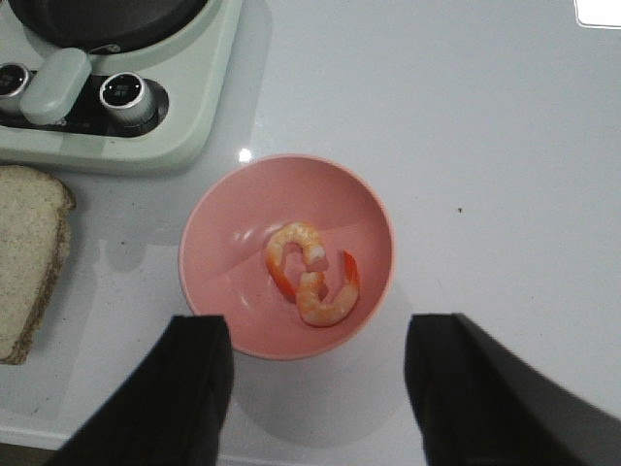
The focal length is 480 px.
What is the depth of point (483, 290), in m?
0.335
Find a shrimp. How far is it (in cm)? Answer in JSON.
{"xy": [315, 313], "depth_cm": 32.0}
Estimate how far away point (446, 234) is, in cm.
35.3
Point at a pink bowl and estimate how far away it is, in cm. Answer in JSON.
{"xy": [275, 191], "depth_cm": 33.6}
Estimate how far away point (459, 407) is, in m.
0.084
